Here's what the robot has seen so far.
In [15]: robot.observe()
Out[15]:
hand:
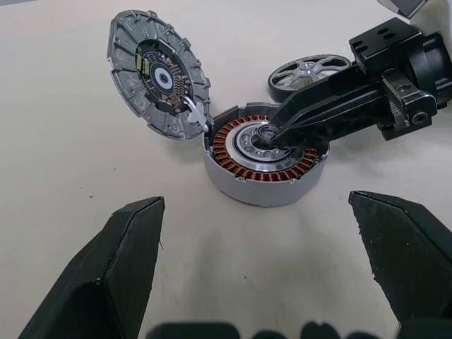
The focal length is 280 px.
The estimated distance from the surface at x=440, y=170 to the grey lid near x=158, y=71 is 0.214 m.
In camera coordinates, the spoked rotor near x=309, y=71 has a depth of 0.271 m.
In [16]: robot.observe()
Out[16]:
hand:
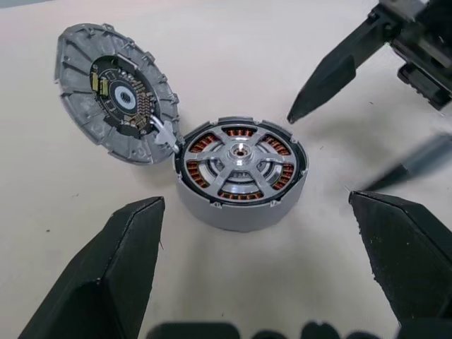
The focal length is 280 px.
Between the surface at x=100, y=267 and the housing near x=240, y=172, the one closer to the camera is the surface at x=100, y=267.
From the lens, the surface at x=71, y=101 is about 0.130 m away.
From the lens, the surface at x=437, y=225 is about 0.070 m away.
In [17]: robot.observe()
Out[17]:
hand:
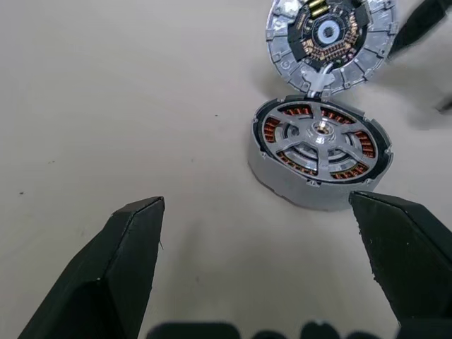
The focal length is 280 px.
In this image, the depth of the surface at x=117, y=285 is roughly 0.063 m.
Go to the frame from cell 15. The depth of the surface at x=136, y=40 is 0.165 m.
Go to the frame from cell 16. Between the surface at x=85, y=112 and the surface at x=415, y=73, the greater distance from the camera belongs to the surface at x=415, y=73.
